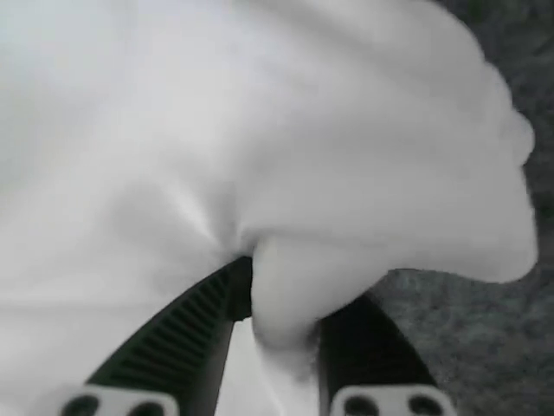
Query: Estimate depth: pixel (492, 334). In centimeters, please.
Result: 12.8 centimeters.
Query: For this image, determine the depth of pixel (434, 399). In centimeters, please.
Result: 7.8 centimeters.
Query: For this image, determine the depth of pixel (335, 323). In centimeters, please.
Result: 10.2 centimeters.
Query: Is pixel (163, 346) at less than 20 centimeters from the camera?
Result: Yes.
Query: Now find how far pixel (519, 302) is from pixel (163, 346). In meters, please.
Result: 0.104 meters.
